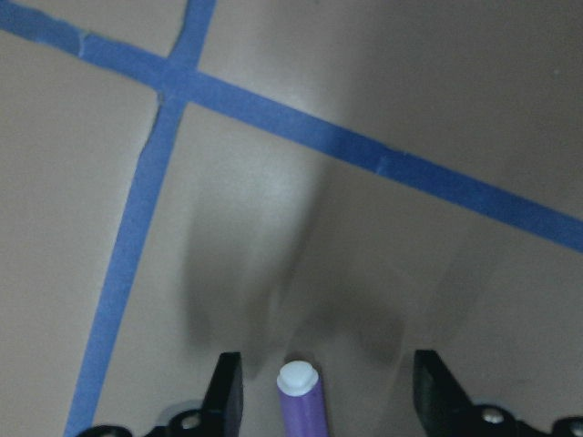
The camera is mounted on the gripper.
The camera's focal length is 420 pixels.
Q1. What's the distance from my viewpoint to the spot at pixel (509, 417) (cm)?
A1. approx. 10.5 centimeters

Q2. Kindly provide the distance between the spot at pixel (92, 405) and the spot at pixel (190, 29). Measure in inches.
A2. approx. 5.8 inches

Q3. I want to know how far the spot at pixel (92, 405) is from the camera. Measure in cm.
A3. approx. 16.9 centimeters

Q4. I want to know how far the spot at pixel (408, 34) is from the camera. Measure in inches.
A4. approx. 5.1 inches

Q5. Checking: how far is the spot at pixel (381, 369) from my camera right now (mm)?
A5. approx. 159 millimeters

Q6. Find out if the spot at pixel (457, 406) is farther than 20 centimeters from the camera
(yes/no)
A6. no

